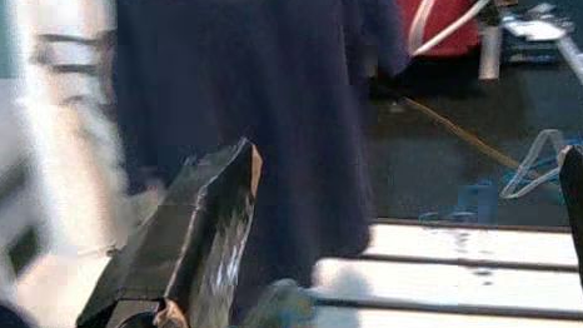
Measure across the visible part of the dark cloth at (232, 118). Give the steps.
Actual size ≈ 39.4 cm
Edge pixels: (124, 151), (403, 67)
Size in the image = √((403 - 124)² + (151 - 67)²) = 291 px
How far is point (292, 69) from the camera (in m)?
0.652
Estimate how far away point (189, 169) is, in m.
0.092
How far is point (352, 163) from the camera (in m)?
0.734
